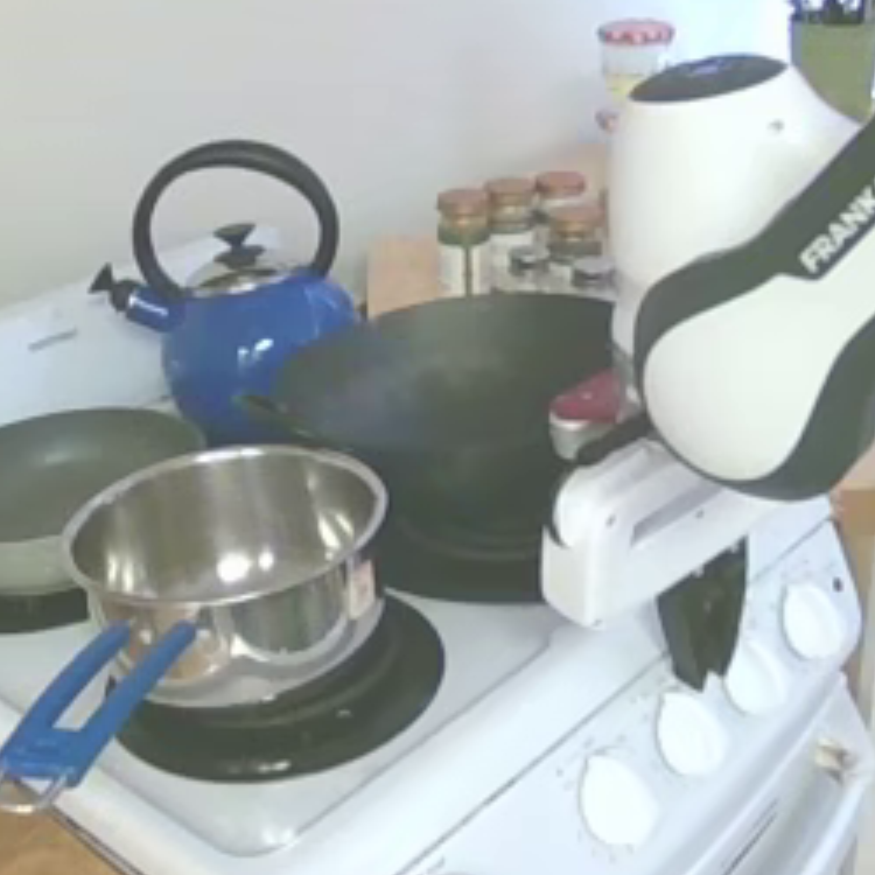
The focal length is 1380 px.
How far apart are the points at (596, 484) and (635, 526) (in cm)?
3.3
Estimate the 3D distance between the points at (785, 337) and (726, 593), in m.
0.293
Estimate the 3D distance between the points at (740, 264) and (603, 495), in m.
0.181
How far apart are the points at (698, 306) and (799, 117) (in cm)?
12.0
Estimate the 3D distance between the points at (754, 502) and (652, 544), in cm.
7.5
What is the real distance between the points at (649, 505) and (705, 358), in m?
0.171
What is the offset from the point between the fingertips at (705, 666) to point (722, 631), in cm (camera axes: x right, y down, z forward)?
0.4, -2.4, -2.2
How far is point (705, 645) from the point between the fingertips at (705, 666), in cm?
3.4
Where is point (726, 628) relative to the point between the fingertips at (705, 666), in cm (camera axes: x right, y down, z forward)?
0.6, -2.6, -2.1
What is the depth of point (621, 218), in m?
0.620
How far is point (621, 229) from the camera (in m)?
0.623
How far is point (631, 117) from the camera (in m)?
0.600
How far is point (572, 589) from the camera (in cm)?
65.9
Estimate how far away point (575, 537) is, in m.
0.646
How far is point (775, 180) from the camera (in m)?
0.577
